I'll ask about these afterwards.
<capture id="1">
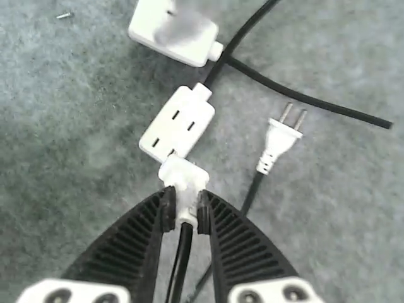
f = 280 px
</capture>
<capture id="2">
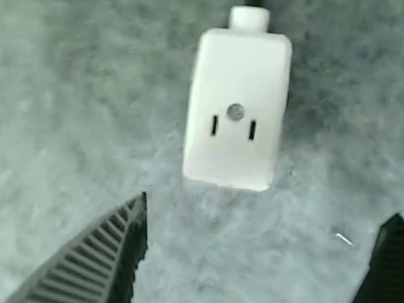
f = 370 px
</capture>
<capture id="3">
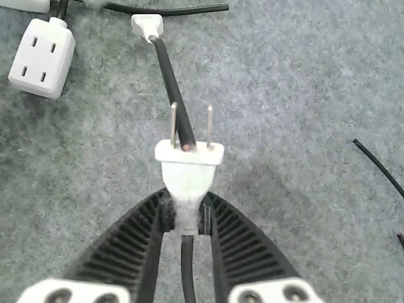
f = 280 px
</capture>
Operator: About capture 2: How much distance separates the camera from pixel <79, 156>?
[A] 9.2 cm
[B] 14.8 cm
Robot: [B]
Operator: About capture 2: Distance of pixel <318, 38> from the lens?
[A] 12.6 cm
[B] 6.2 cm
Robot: [A]
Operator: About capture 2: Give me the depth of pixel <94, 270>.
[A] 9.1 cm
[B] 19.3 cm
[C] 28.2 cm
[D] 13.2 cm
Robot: [A]
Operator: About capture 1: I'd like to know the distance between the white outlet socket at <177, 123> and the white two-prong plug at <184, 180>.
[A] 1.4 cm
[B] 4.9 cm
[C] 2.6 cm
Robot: [B]
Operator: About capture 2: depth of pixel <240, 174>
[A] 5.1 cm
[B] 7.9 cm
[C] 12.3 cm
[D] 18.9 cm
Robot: [C]
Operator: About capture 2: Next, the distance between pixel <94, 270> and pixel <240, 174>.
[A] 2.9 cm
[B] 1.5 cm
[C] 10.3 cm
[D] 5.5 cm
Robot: [D]
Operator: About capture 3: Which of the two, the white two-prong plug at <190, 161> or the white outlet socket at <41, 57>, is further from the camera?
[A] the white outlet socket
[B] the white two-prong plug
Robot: [A]
